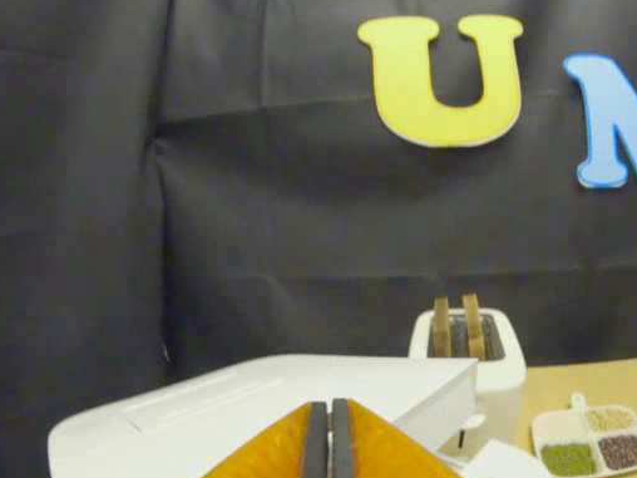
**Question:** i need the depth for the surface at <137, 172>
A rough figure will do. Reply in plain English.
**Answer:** The surface at <137, 172> has a depth from the camera of 88 cm.

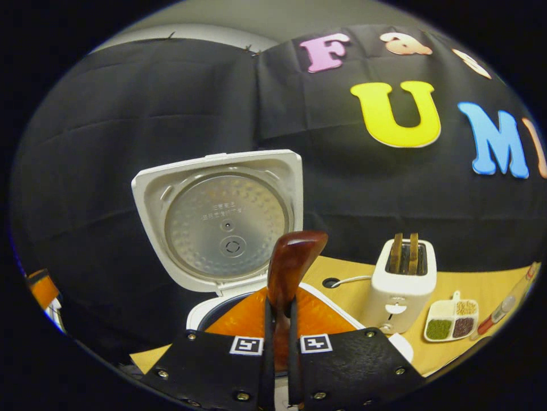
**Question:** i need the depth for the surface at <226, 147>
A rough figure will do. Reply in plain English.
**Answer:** The surface at <226, 147> has a depth from the camera of 88 cm.

